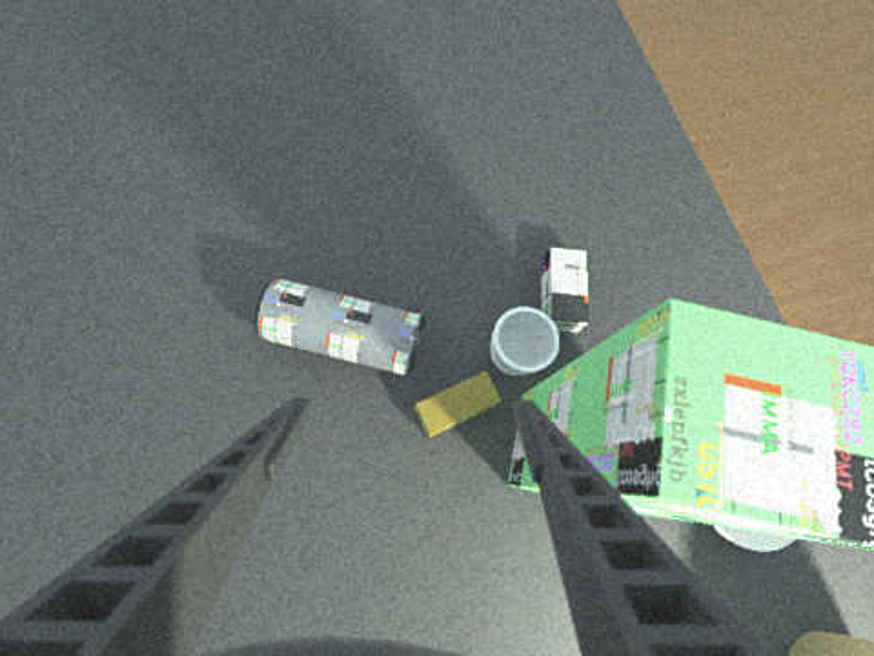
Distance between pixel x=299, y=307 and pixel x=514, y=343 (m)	0.19 m
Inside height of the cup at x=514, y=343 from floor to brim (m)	0.04 m
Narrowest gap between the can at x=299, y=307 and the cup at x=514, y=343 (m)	0.06 m
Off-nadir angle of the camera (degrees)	18°
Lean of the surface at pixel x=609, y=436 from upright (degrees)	0°
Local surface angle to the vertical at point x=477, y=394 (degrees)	90°
